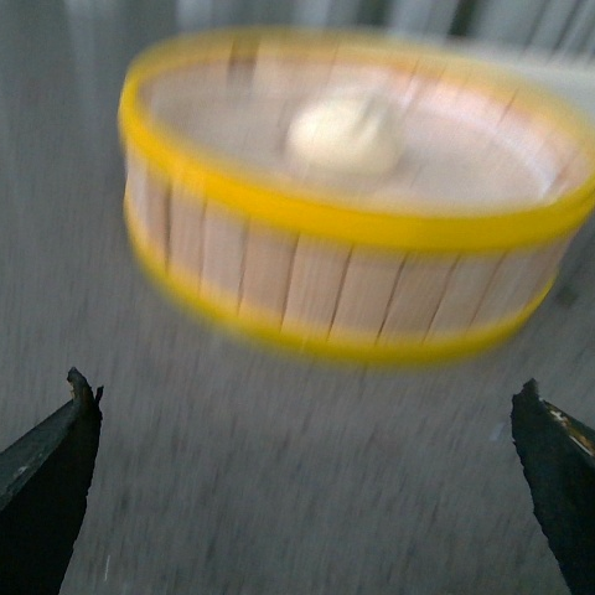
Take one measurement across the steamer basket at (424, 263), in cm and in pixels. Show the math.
True span: about 17.1 cm
Opposite edges: (124, 144), (568, 245)
Span in pixels = sqrt((568 - 124)^2 + (245 - 144)^2) = 455 px
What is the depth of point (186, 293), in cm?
20.0
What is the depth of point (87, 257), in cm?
23.0
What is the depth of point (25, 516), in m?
0.073
